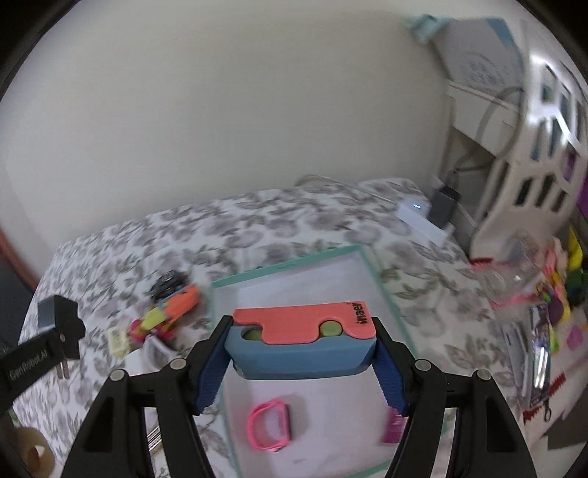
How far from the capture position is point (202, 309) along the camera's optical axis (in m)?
0.319

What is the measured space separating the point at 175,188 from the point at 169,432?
22.85 inches

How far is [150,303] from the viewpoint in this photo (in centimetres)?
33.0

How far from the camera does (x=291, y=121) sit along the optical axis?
1.375 ft

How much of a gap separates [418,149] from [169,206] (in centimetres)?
67.2

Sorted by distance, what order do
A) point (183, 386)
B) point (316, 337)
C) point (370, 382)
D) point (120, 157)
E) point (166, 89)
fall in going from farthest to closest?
point (120, 157), point (166, 89), point (370, 382), point (316, 337), point (183, 386)

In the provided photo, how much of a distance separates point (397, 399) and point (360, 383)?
7.70 inches

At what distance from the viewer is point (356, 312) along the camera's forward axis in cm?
10.3

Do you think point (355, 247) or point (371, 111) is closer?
point (355, 247)

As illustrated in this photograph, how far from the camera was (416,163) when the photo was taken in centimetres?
50.1

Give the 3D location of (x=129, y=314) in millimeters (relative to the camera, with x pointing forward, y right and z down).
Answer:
(316, -304, 101)

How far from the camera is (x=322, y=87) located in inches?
14.29

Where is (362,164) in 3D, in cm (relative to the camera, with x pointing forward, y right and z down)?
(50.1, 15.7, -23.1)

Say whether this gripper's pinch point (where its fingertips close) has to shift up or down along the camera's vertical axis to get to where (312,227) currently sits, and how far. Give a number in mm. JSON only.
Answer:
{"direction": "up", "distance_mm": 93}

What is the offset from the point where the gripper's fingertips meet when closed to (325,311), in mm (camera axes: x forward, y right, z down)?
(-23, 12, -11)

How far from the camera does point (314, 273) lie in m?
0.339

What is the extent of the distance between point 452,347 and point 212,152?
0.583 metres

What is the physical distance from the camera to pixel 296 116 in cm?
41.0

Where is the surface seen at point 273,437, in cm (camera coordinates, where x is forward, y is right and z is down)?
(19.7, -2.8, 20.1)

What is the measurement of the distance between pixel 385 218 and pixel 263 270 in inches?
9.98

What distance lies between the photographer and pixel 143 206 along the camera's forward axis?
1.688 feet

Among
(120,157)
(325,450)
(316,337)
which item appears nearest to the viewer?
(316,337)

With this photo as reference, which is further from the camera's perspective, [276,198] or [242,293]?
[276,198]

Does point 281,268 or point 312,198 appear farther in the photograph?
point 312,198

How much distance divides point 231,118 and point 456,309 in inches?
21.52

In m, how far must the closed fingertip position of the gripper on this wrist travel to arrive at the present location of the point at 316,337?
0.037

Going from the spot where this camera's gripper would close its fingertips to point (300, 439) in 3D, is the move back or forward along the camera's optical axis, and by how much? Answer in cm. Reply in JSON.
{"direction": "forward", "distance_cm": 6.4}
